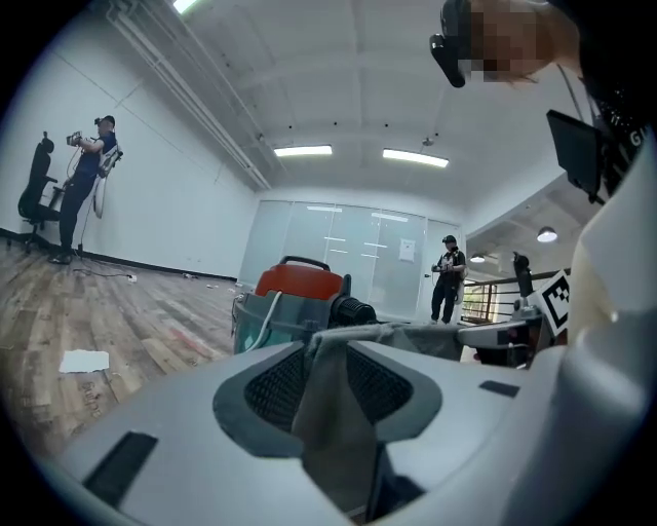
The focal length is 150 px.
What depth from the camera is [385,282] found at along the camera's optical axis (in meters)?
3.27

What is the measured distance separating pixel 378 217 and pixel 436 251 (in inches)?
62.86

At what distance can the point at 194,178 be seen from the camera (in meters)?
2.31

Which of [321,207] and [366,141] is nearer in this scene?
[366,141]

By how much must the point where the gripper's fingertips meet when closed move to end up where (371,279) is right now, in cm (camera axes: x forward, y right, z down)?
(321.1, 94.2, 29.8)

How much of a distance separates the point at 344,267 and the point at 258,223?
271.0 cm

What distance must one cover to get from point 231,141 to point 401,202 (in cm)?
404.8

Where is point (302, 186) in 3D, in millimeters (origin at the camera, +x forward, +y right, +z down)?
(4004, -706, -2153)

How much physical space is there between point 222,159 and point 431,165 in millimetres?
5051

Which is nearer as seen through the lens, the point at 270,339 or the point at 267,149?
the point at 270,339

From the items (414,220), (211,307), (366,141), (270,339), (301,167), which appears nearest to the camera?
(270,339)

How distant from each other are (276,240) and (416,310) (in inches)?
147.35

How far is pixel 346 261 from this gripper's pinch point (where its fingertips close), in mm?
3384

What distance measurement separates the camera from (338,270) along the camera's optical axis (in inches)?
136.57

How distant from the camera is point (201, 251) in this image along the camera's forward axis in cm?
287.5

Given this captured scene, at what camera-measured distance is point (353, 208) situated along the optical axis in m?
3.64

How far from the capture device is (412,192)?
344.4 centimetres

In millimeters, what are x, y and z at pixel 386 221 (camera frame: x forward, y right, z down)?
(3452, 1381, -1005)

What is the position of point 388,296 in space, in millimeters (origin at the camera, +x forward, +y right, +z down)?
(3216, 1325, 708)

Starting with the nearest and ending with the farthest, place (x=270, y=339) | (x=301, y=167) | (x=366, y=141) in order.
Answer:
(x=270, y=339), (x=366, y=141), (x=301, y=167)

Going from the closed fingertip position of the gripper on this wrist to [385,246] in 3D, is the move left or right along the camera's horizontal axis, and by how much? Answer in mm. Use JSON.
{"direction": "right", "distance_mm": 1298}

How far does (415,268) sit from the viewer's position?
10.498 feet

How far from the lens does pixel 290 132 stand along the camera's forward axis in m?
3.08

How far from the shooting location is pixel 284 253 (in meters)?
3.77

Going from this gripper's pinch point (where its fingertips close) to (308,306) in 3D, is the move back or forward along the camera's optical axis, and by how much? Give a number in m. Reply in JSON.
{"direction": "forward", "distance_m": 0.190}

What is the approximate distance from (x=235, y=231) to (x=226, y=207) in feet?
2.26

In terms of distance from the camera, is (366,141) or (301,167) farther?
(301,167)
